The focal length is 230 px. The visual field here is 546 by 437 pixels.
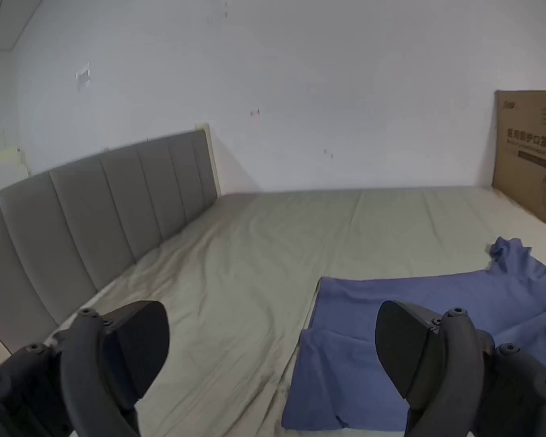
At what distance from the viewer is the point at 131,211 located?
0.622 meters

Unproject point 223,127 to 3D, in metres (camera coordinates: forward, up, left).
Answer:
(1.068, 0.462, 0.255)

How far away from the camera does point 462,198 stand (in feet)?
2.446

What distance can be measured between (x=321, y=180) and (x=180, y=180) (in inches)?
25.51

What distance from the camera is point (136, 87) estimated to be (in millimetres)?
1069

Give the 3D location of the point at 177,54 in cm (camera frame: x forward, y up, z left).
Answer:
(93.6, 87.5, 52.5)

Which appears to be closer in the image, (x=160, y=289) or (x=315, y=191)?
(x=160, y=289)

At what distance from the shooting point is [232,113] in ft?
3.370

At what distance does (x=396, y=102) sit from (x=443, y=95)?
252 mm

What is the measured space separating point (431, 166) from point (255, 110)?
2.932 ft

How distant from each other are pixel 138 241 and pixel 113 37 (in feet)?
4.860

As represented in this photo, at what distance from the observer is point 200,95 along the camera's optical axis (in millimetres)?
1017

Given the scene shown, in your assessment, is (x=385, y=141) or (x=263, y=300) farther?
(x=385, y=141)

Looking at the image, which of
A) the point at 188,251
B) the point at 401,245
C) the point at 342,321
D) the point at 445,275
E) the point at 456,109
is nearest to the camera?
the point at 342,321

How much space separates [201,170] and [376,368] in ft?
3.249

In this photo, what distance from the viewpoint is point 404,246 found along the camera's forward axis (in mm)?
548

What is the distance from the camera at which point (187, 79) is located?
3.248ft

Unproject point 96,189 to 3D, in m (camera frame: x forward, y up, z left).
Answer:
(0.494, 0.067, 0.485)

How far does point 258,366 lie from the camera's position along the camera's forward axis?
0.316 metres

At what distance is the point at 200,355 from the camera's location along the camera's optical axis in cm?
34.1

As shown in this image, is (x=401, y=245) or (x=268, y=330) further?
(x=401, y=245)

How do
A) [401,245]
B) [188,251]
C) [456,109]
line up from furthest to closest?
[456,109], [188,251], [401,245]

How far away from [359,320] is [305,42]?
1.053 m
